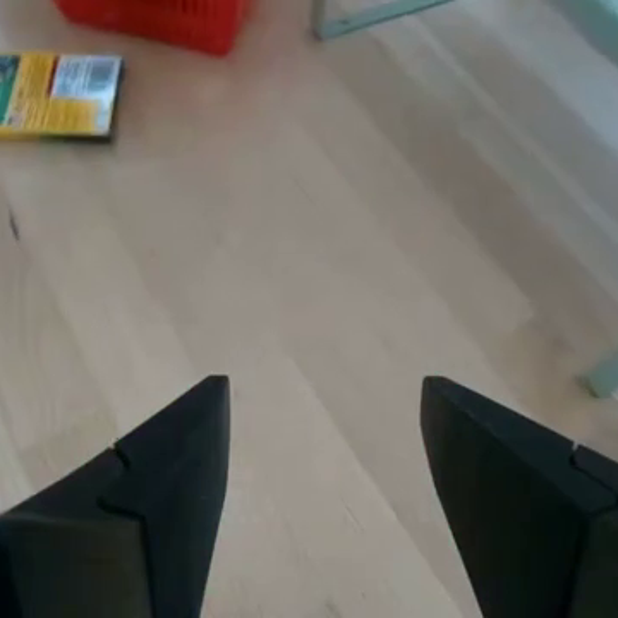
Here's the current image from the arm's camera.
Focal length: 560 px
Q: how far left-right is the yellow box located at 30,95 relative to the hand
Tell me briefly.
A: That's 6.7 inches left.
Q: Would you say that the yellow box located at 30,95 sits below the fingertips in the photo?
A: No.
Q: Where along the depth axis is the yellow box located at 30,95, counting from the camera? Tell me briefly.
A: It's about 13.9 inches away.
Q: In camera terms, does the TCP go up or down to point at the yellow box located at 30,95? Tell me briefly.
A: That's a move up.
